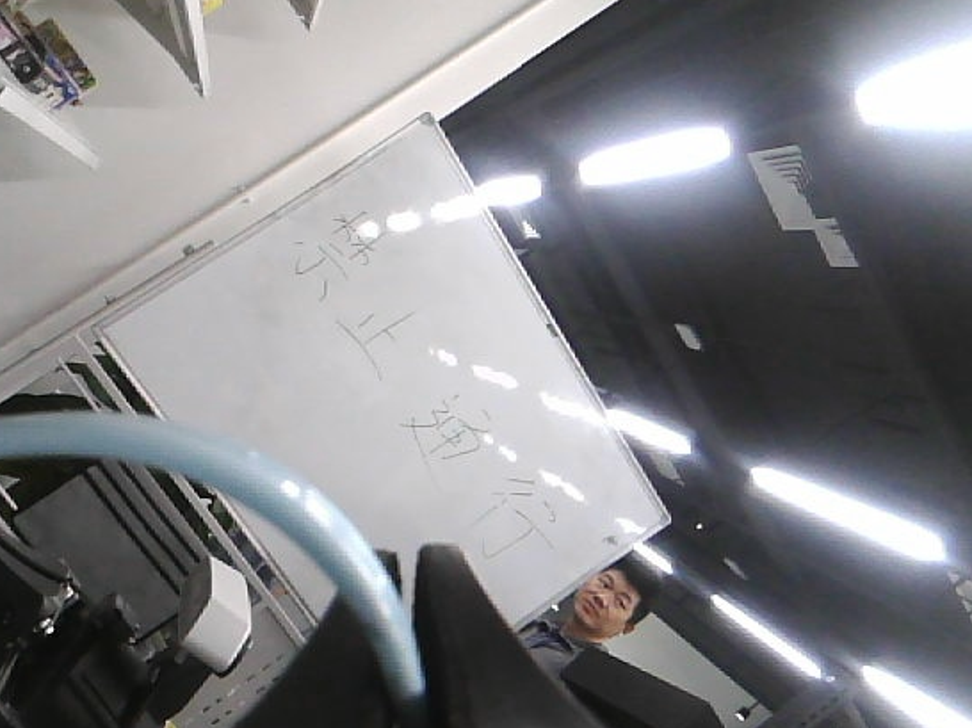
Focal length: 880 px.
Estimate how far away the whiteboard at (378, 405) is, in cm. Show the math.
Physical size ≈ 112.7 cm
Edge pixels: (264, 220), (514, 624)
Size in the image = √((514 - 264)² + (624 - 220)²) = 475 px
Distance = focal length · physical size / size in the image = 880 · 112.7 / 475 = 208.8 cm
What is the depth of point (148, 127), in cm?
216.7
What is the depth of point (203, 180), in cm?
221.4
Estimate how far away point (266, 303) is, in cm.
194.7
